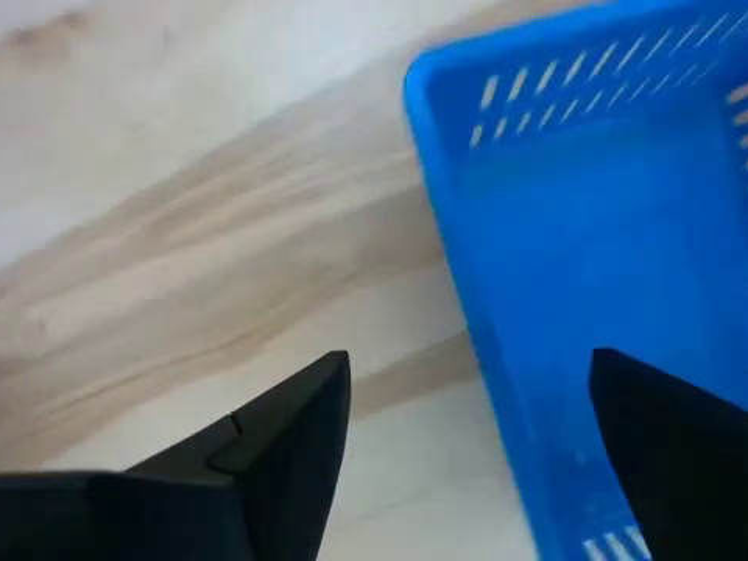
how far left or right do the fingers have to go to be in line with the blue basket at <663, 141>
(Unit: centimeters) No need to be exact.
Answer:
7 right
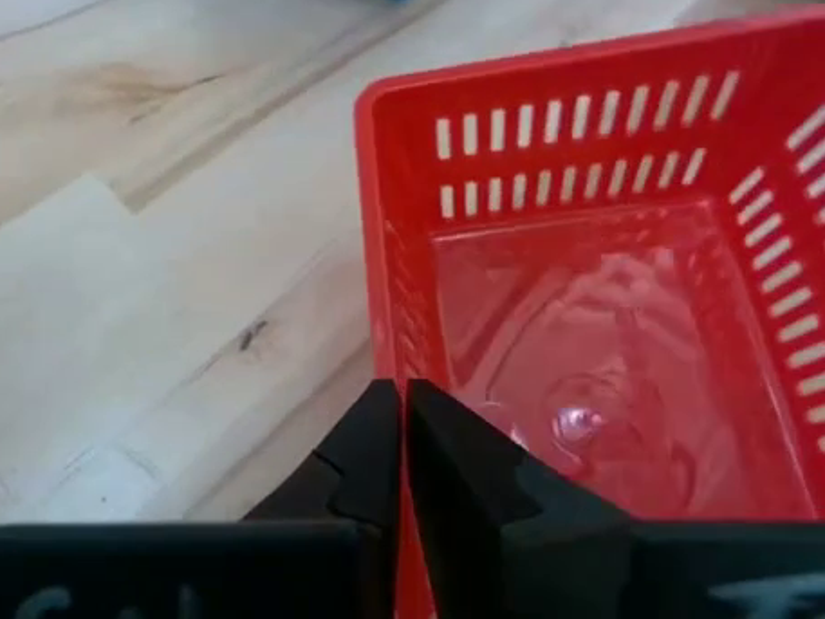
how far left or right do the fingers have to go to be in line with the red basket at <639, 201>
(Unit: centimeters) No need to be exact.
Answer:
7 right
